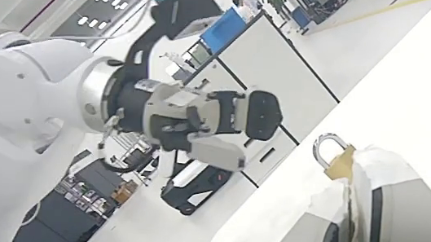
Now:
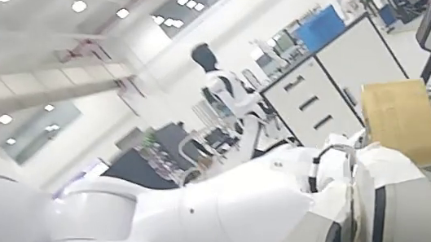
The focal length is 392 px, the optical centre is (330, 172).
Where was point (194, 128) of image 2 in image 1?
[112, 153]
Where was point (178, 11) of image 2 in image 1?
[79, 32]
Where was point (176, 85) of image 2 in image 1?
hidden
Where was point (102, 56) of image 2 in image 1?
out of view
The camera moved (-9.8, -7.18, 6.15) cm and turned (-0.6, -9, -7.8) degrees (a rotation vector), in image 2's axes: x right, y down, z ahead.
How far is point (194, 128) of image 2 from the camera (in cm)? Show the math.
In image 1: (112, 153)
Lens distortion: too large to triangulate
Estimated depth ≈ 642.6 cm
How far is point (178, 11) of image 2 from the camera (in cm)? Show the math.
In image 1: (79, 32)
Lens distortion: too large to triangulate
Estimated depth ≈ 623.7 cm
